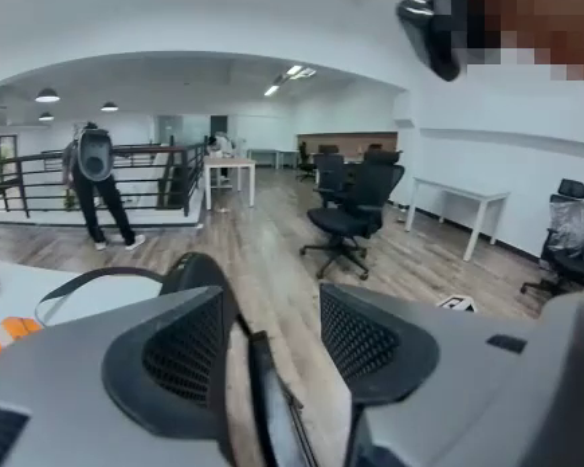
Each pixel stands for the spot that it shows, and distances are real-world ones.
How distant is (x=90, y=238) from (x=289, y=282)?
238.2 centimetres

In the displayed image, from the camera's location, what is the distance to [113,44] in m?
1.111

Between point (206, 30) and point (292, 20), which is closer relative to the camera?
point (206, 30)

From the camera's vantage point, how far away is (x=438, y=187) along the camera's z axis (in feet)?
6.920

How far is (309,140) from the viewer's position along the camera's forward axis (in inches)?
228.32

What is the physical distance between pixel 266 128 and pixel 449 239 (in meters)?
5.396

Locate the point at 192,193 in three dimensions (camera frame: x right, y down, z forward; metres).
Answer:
(-1.783, -0.670, 3.318)

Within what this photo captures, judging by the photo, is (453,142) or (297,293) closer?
(297,293)

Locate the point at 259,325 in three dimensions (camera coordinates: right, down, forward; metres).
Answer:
(-0.192, 0.588, 1.261)

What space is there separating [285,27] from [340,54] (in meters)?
0.851

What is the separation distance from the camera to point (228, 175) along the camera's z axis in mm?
5424

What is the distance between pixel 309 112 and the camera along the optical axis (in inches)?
215.85

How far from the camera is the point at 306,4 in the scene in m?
1.629

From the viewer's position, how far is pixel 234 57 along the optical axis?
179.4cm

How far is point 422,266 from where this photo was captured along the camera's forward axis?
1930 millimetres

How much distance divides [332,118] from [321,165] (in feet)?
11.354

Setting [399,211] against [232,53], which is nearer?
[232,53]

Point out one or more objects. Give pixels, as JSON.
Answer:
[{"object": "folding chair", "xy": [279, 443]}]
